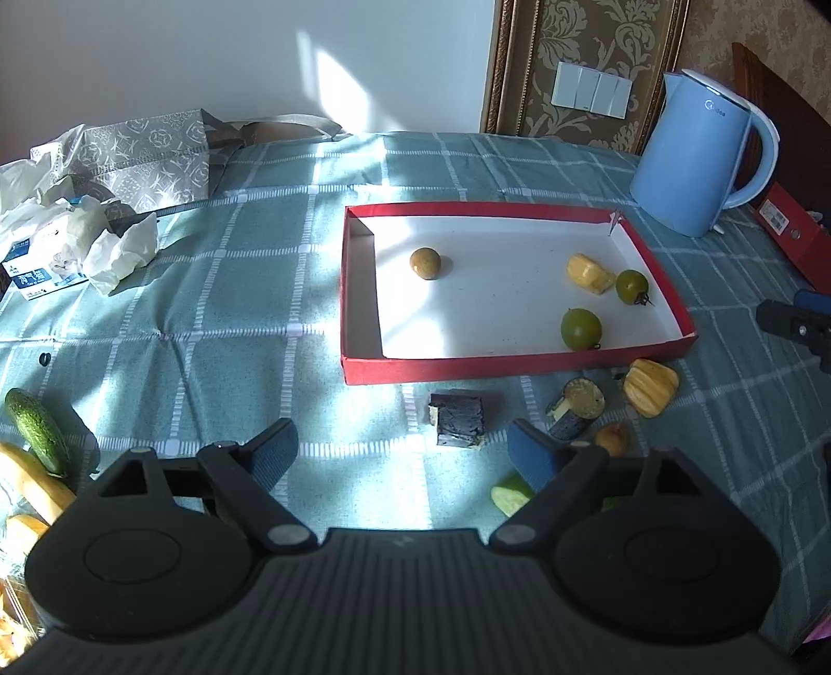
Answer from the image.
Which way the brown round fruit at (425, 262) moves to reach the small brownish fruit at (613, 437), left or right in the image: right.
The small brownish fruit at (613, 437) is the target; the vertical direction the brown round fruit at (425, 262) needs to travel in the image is down.
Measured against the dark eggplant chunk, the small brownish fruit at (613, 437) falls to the right in the image.
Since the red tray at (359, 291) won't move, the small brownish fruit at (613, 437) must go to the left in the image to meet it.
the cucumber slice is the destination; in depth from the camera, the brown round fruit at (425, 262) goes closer
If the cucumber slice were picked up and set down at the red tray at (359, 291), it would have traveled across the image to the left.
